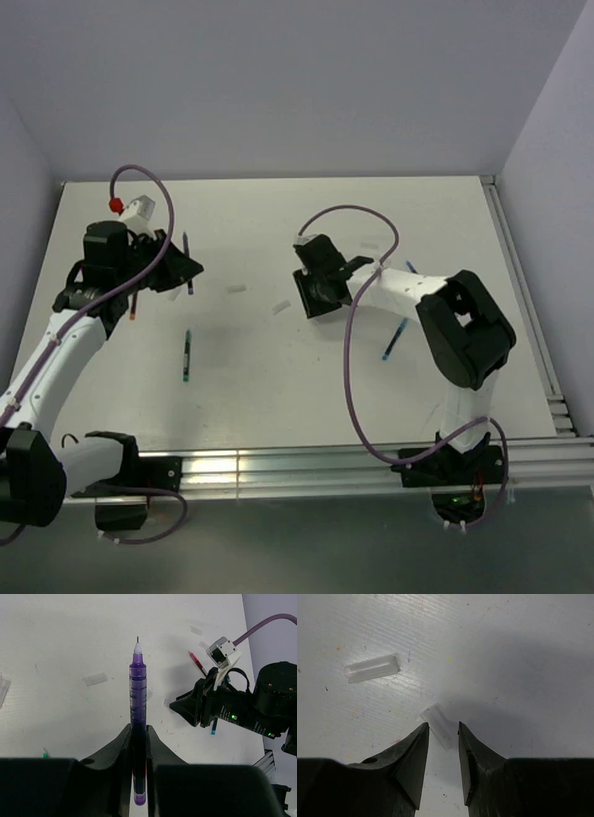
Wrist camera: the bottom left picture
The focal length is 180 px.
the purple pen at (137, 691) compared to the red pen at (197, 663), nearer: purple pen
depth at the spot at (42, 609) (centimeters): 28.4
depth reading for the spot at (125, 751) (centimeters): 9.2
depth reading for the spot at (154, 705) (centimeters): 40.5
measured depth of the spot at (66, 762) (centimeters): 3.5
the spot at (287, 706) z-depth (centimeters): 23.6
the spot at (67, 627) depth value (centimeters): 30.5
